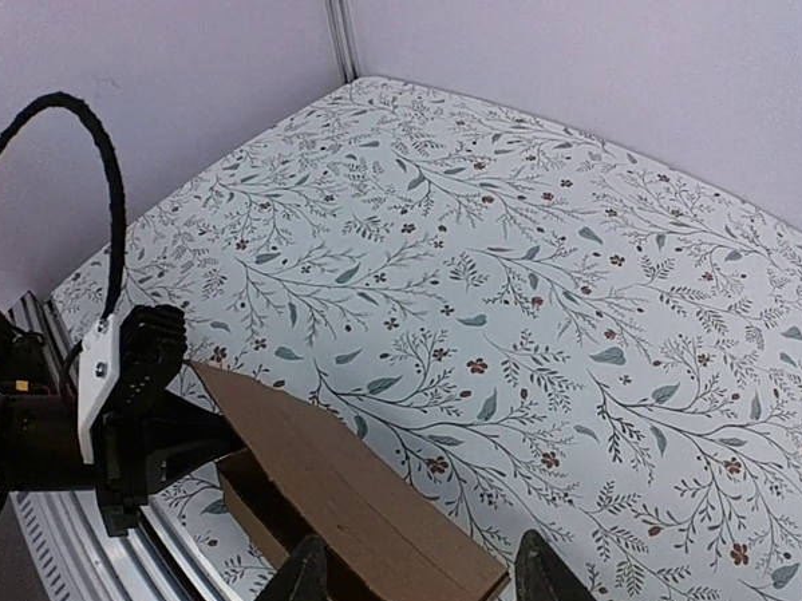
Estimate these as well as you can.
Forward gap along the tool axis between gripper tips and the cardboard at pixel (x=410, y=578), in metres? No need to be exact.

0.05 metres.

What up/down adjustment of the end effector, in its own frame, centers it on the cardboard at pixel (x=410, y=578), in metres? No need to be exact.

0.08 metres down.

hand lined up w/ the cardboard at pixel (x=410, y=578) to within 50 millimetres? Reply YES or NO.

NO.

